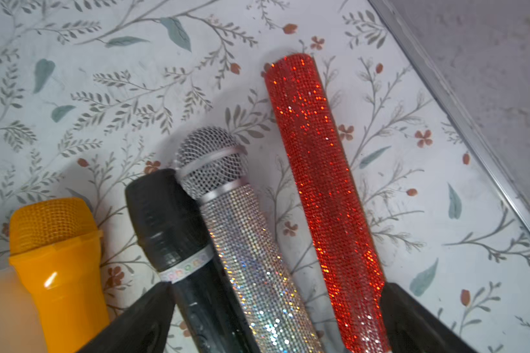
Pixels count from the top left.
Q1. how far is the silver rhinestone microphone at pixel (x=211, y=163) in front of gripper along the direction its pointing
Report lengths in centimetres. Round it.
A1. 7 centimetres

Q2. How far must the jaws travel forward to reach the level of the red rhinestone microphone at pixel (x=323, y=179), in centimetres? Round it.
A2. 7 centimetres

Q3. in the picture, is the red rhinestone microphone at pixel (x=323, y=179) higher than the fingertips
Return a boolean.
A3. true

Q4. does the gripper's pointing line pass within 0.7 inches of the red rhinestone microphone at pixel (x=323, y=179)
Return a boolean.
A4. false

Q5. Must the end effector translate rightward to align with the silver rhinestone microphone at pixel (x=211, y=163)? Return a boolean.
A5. false

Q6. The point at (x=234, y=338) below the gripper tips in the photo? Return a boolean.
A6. true

